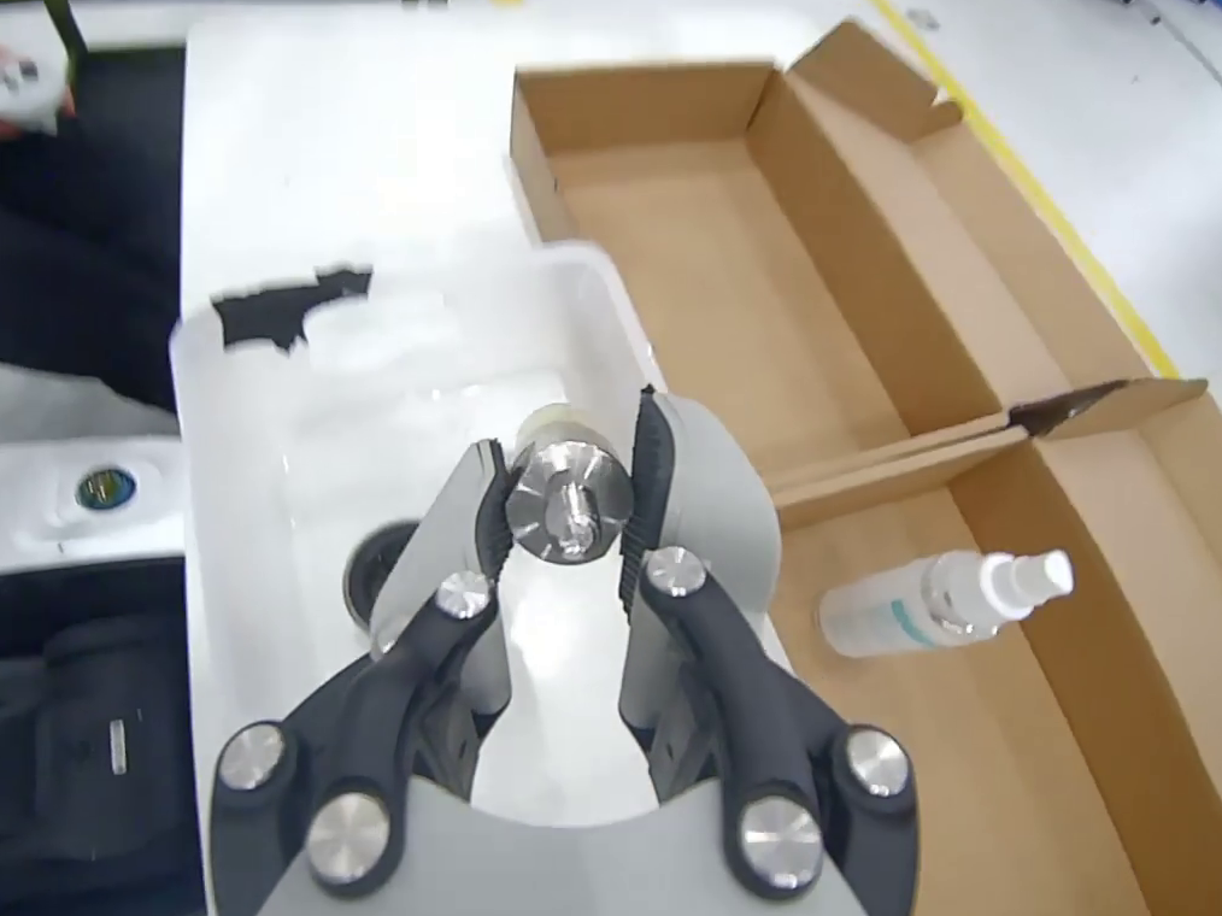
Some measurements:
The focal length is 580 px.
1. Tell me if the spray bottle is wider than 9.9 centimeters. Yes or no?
no
